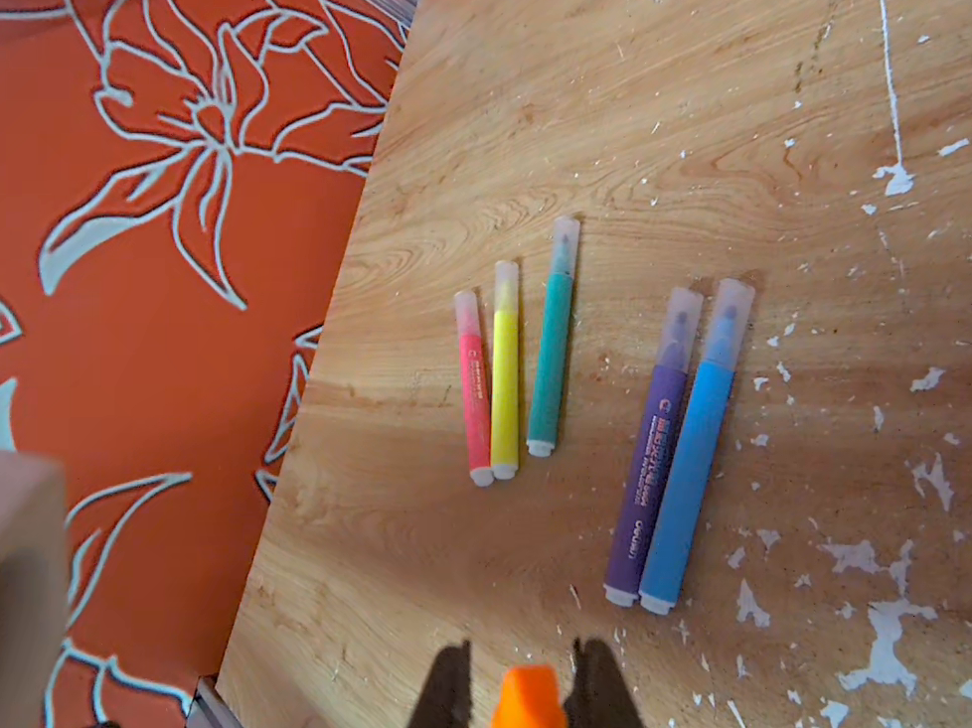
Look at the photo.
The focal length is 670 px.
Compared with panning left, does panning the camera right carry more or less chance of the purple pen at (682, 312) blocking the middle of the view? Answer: more
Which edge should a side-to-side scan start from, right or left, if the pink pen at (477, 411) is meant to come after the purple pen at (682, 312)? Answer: right
